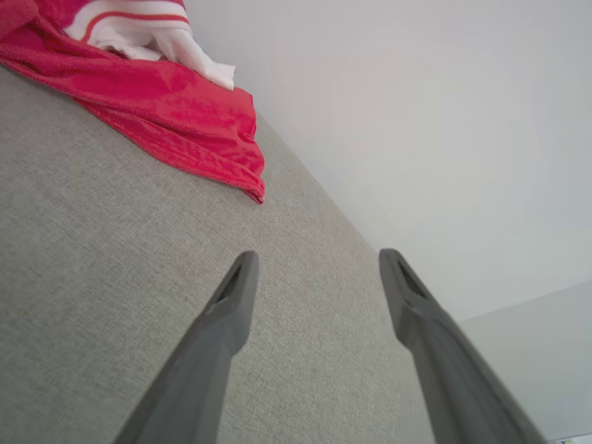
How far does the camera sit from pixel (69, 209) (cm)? 17.8 cm
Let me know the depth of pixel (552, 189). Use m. 0.525 m
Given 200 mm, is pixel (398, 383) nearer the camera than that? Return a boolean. False
